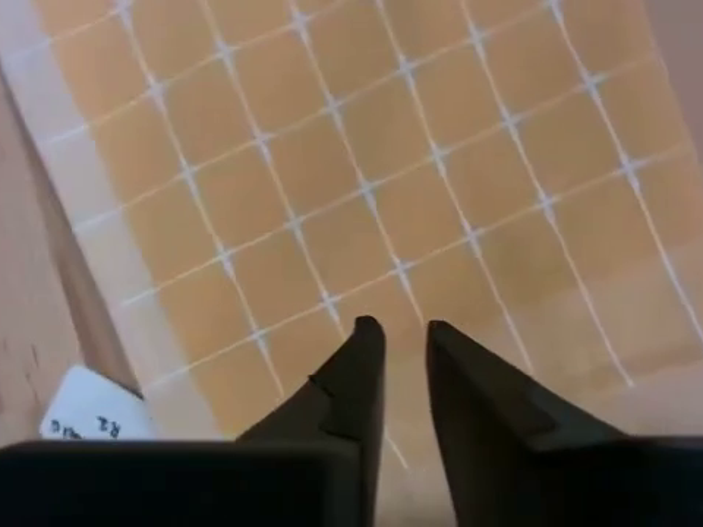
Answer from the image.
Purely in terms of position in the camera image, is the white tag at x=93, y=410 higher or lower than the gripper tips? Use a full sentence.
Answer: In the camera image, the white tag at x=93, y=410 appears lower than the gripper tips.
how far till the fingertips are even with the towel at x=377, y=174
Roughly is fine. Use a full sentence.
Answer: The towel at x=377, y=174 lies ahead of the gripper tips, along the gripper axis, by 9 cm.
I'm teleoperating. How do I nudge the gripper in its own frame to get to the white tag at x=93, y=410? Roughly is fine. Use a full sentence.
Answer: The fingertips will meet the white tag at x=93, y=410 after a gripper-frame move of 13 cm to the left, 7 cm down and 6 cm forward.
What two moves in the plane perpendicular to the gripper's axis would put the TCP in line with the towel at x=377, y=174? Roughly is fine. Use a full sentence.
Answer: The in-plane displacement from the gripper axis to the towel at x=377, y=174 amounts to 1 cm to the left and 2 cm up.
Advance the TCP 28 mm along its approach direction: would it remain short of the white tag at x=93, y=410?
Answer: yes
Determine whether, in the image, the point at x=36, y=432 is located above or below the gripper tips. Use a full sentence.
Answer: In the image, the point at x=36, y=432 is below the gripper tips.
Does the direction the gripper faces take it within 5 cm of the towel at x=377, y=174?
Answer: yes
